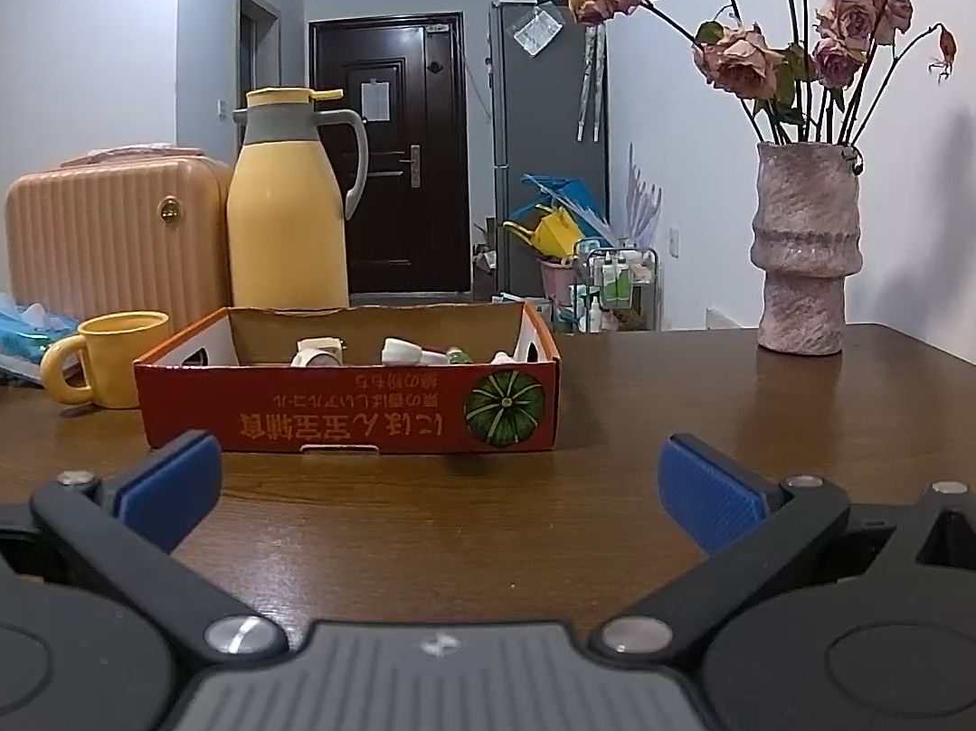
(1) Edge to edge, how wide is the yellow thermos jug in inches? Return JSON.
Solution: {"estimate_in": 5.8}
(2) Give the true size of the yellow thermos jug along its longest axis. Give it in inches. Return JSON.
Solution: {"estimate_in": 9.9}
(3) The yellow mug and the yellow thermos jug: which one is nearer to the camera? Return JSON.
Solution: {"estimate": "yellow mug"}
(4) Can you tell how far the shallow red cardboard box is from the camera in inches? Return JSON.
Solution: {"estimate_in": 18.9}
